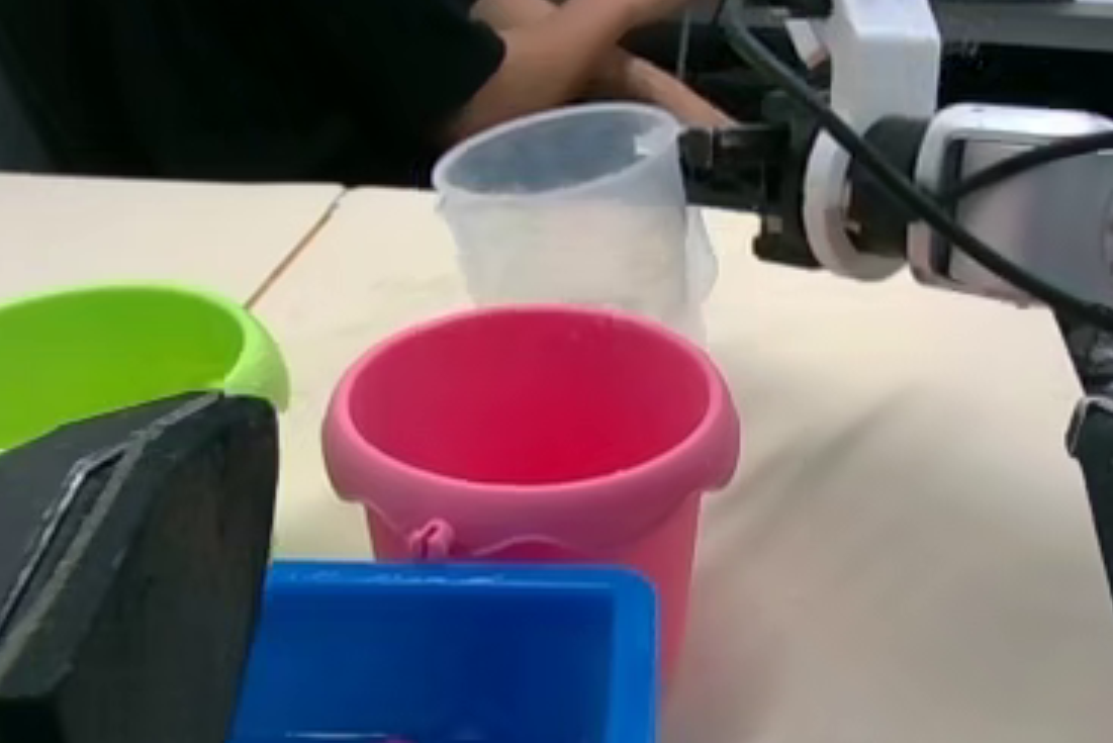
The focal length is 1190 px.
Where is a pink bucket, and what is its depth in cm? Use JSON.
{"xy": [507, 435], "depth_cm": 39.0}
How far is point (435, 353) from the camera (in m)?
0.36
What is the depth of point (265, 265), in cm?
63.8
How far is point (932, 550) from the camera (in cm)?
41.2
